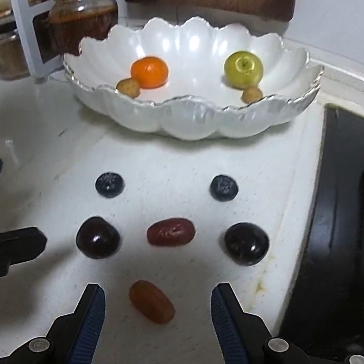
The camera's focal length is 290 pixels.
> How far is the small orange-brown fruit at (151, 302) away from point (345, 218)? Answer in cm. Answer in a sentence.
A straight line from the small orange-brown fruit at (151, 302) to point (345, 218) would be 16.4 centimetres long.
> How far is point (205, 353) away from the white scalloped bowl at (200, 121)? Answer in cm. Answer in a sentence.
A straight line from point (205, 353) to the white scalloped bowl at (200, 121) would be 15.6 centimetres long.
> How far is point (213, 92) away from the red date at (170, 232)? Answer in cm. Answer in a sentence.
A straight line from point (213, 92) to the red date at (170, 232) would be 21.0 centimetres long.
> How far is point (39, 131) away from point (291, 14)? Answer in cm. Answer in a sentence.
A straight line from point (39, 131) to point (291, 14) would be 35.0 centimetres long.
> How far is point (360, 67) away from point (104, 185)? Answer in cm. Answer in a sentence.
A straight line from point (360, 67) to point (104, 185) would be 38.6 centimetres long.
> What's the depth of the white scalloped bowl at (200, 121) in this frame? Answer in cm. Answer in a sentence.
Along the camera's viewing axis, the white scalloped bowl at (200, 121) is 21.0 centimetres out.
